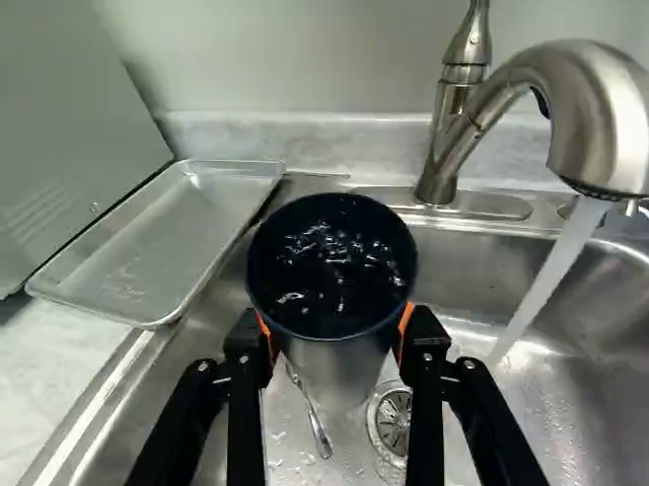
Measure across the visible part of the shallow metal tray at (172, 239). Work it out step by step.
Physical size ≈ 32.6 cm
Endpoints: (88, 310), (267, 161)
Size in pixels = sqrt((267 - 88)^2 + (310 - 161)^2) = 233 px
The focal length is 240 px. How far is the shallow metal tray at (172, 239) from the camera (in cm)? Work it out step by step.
Depth = focal length * physical size / size in pixels = 240 * 32.6 / 233 = 33.6 cm
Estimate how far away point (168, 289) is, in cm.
29.5
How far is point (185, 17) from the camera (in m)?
0.351
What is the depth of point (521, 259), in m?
0.337
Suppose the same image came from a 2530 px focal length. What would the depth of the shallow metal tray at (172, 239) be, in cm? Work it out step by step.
Depth = focal length * physical size / size in pixels = 2530 * 32.6 / 233 = 354.0 cm
